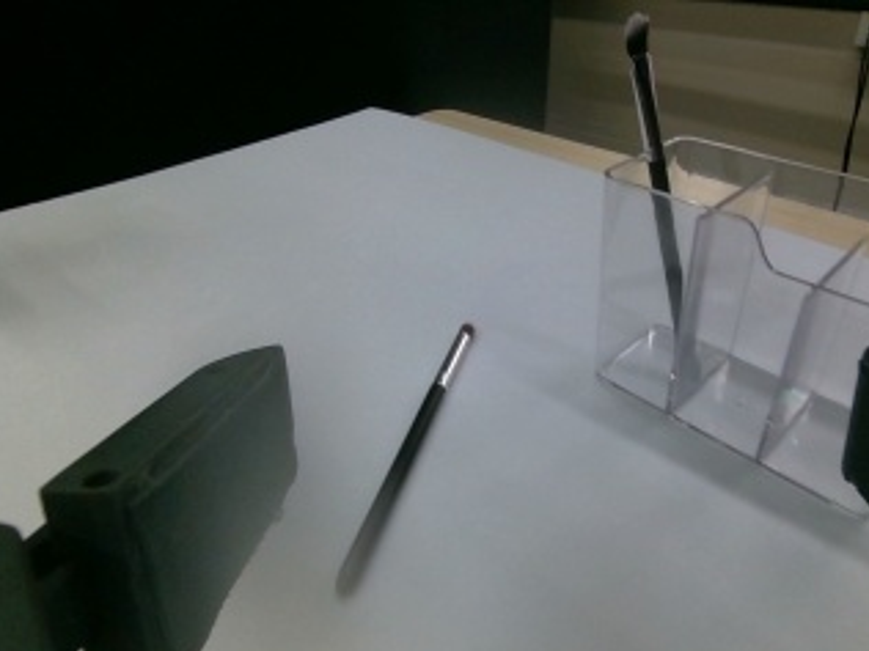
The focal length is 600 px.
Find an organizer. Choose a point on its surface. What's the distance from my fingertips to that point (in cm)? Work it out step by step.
Where the fingertips would meet: at (563, 363), depth ≈ 11.2 cm
Organizer: at (749, 363), depth ≈ 21.9 cm
Forward = object depth - fingertip depth = 21.9 - 11.2 = 10.7 cm
Right of the fingertips ≈ 7.7 cm
Down from the fingertips ≈ 0.7 cm
Distance = √(forward² + right² + down²) = √(10.7² + 7.7² + 0.7²) = 13.2 cm
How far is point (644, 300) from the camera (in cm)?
24.1
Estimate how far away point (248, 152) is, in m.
0.554
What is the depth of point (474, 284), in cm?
35.5
